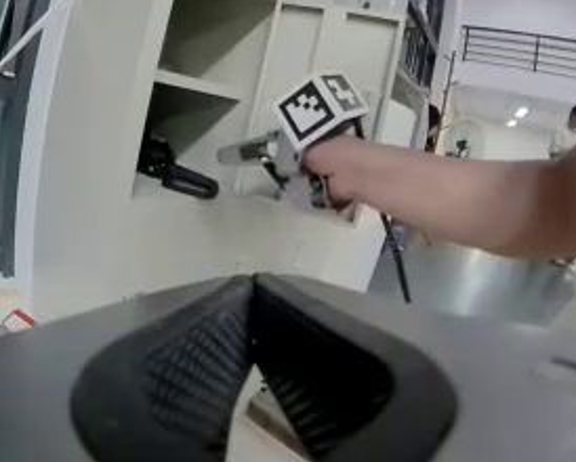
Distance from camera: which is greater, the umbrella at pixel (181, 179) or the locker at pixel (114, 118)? the umbrella
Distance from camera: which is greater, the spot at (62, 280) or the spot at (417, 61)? the spot at (417, 61)
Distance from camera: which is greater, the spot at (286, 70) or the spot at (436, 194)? the spot at (286, 70)
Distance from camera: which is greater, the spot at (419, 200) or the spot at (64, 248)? the spot at (64, 248)
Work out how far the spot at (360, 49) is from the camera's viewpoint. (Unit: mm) roughly 525 millimeters
